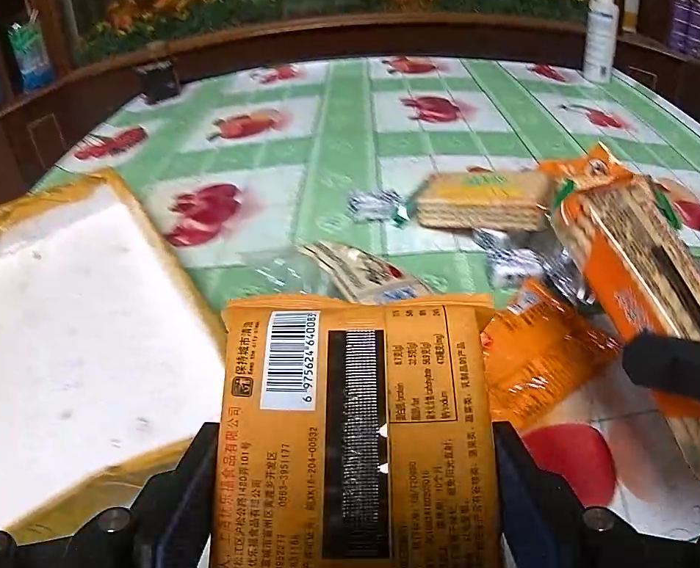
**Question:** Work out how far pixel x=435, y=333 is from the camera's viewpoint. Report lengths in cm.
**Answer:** 12.1 cm

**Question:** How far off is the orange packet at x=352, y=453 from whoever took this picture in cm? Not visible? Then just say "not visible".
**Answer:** 10.0 cm

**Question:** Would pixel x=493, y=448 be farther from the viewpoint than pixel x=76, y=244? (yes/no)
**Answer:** no

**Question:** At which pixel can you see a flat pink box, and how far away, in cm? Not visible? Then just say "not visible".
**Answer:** not visible

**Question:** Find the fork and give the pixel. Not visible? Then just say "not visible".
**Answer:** not visible

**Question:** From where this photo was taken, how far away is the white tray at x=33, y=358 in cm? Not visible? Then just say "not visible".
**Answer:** 22.6 cm

